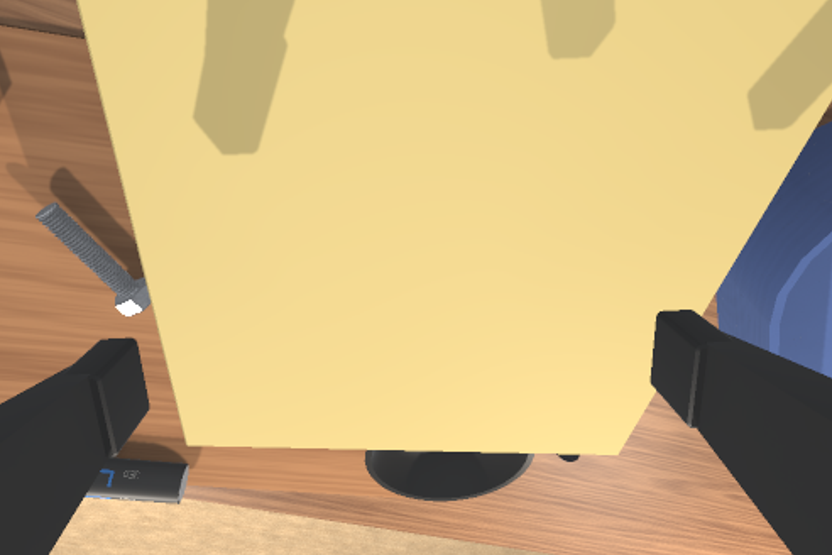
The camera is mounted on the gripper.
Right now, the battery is 21 cm from the gripper tips.
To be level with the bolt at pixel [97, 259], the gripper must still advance 8 cm.
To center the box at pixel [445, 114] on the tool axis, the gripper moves 1 cm to the right and 5 cm up.
